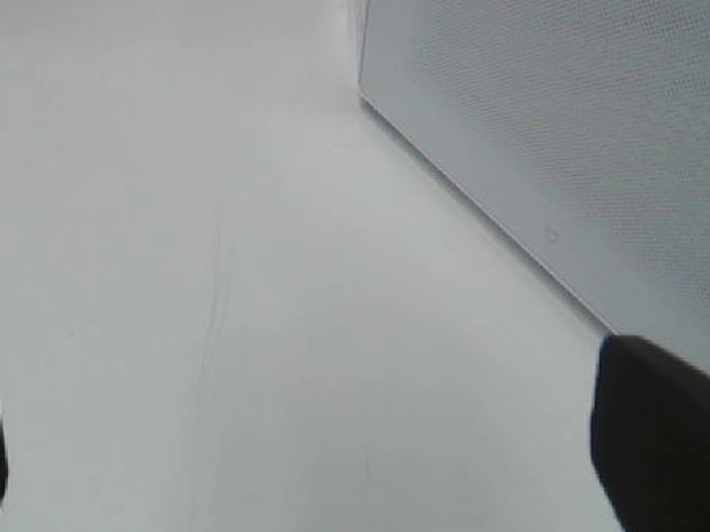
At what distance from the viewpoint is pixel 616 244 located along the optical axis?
41.1cm

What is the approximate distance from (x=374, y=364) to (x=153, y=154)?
0.686 ft

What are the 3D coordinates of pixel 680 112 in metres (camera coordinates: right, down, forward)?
(0.137, -0.065, 0.342)

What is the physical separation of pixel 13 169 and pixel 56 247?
7.7cm

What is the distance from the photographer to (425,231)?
486 millimetres

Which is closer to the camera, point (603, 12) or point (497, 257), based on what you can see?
point (603, 12)

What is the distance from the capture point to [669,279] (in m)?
0.39

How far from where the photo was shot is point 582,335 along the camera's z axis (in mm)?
447

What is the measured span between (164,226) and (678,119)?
0.939 feet

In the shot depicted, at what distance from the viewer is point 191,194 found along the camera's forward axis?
49.2cm

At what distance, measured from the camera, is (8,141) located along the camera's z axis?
1.676ft

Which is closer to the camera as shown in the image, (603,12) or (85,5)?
(603,12)

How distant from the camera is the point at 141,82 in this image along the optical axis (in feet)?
1.83

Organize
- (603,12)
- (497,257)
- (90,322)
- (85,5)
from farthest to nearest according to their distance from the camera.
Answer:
1. (85,5)
2. (497,257)
3. (90,322)
4. (603,12)

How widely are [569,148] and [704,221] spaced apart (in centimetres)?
7.6

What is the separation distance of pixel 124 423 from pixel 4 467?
0.930ft

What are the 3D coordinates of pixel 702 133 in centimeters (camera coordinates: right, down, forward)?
(14.4, -5.5, 33.8)

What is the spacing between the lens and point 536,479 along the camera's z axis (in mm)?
393

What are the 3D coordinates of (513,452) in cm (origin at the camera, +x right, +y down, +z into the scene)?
(7.7, 9.0, 40.1)

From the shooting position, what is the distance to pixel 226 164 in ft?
1.68

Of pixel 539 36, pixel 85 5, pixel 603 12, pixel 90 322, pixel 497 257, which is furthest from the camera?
pixel 85 5

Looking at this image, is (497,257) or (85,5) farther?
(85,5)

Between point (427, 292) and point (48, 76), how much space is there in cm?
31.9
